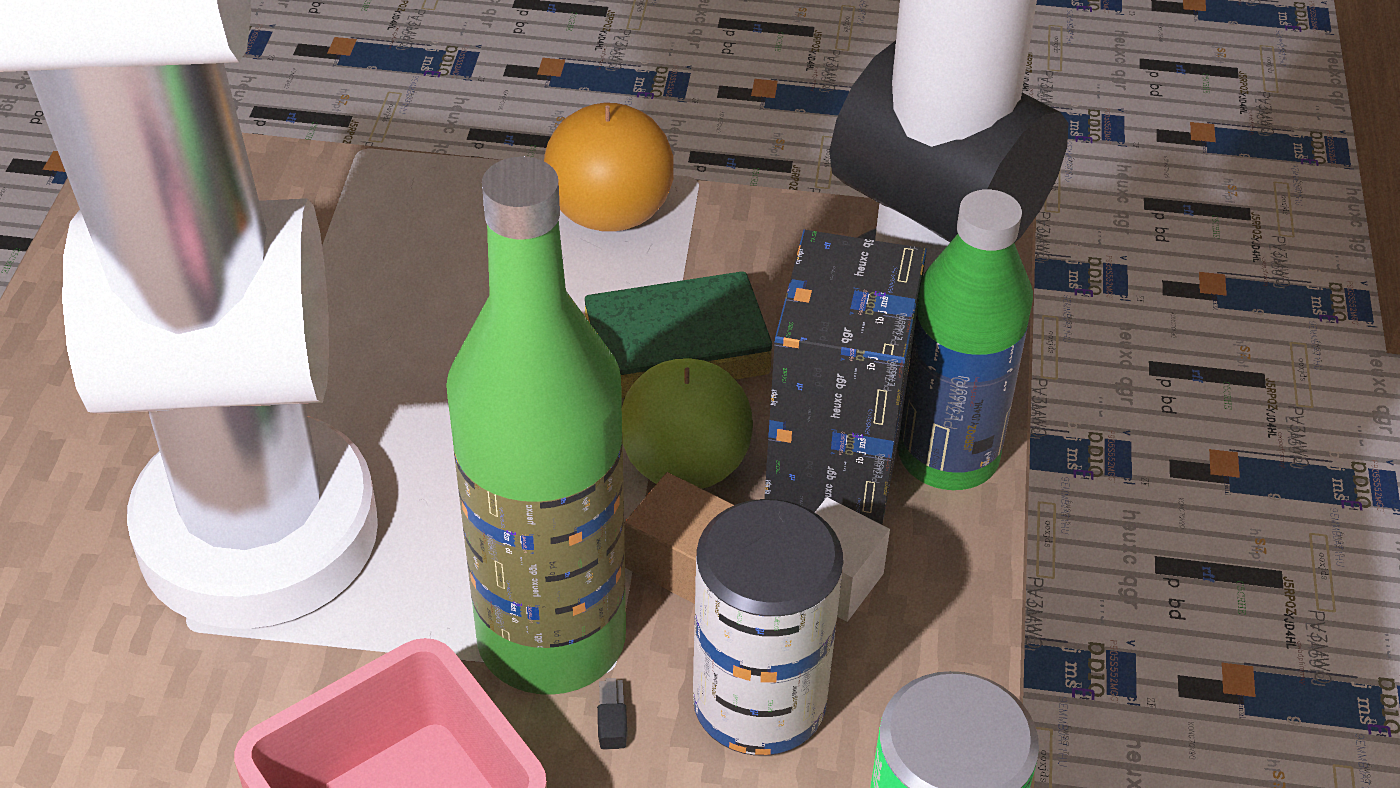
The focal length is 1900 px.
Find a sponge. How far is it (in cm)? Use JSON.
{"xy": [683, 326], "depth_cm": 107.9}
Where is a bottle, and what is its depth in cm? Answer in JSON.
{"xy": [538, 454], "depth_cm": 80.7}
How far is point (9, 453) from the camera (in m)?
1.041
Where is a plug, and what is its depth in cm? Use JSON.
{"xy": [612, 715], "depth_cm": 91.9}
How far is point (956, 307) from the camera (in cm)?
94.2
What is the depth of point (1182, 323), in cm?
217.7
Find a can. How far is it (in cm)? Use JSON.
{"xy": [765, 625], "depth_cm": 83.6}
